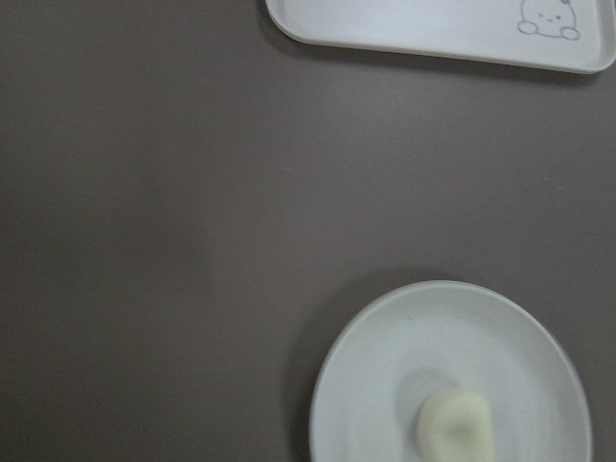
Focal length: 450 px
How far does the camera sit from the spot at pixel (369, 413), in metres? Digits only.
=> 0.311
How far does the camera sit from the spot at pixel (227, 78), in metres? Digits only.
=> 0.336
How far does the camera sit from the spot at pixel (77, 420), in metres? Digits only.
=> 0.287
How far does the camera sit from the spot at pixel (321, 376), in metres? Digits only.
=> 0.293
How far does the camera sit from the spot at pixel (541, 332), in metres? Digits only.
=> 0.318
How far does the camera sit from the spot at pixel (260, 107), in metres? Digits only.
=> 0.337
